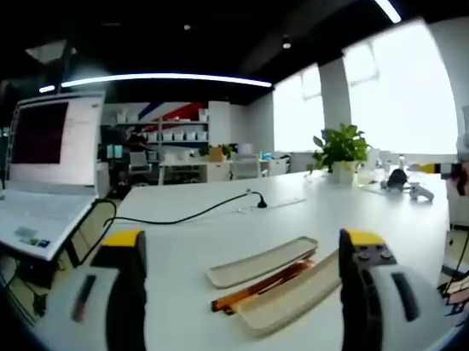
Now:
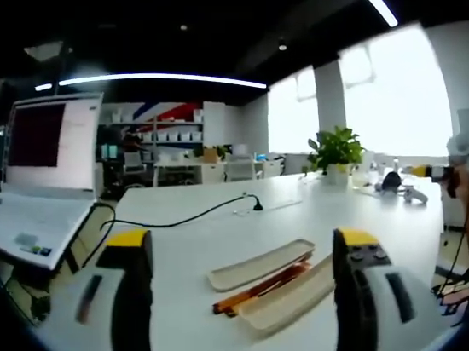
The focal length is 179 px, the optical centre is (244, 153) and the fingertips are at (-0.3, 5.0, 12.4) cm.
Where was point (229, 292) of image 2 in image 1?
[228, 289]
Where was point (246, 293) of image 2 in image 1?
[246, 290]
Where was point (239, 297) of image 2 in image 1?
[238, 295]
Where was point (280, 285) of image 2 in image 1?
[282, 283]
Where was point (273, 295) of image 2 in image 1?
[274, 293]
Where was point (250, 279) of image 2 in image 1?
[251, 277]
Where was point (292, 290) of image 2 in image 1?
[293, 288]
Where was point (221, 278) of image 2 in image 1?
[220, 275]
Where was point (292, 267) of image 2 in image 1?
[295, 264]
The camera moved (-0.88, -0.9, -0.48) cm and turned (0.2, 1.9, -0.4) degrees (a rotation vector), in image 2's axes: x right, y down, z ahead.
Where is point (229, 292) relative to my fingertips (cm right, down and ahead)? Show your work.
Match in image 1: (228, 289)
Lens distortion: too large to triangulate
Estimated depth ≈ 21.8 cm
Right of the camera ≈ -2.4 cm
Down from the camera ≈ 21.8 cm
From the fingertips = (right, down, depth) − fingertips = (-2.4, 21.8, 21.8) − (-0.3, 5.0, 12.4) = (-2.1, 16.8, 9.4) cm
If I closed now, would that point be between the fingertips? no
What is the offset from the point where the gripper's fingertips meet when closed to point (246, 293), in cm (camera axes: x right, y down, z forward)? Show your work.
Match in image 1: (246, 290)
Lens distortion: too large to triangulate
Estimated depth ≈ 21.0 cm
Right of the camera ≈ 0.4 cm
Down from the camera ≈ 21.2 cm
From the fingertips = (right, down, depth) − fingertips = (0.4, 21.2, 21.0) − (-0.3, 5.0, 12.4) = (0.7, 16.2, 8.6) cm
If I closed now, would that point be between the fingertips? no
